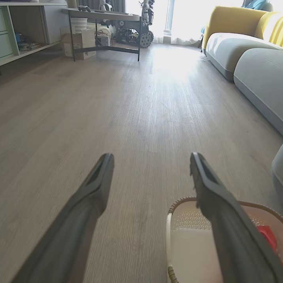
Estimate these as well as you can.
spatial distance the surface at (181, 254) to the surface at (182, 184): 29.8 cm
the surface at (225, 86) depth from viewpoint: 175.1 cm
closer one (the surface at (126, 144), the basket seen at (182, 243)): The basket seen at (182, 243)
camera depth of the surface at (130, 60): 233.6 cm
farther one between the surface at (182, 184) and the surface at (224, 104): The surface at (224, 104)
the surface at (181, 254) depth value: 46.5 cm
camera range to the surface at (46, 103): 125.1 cm
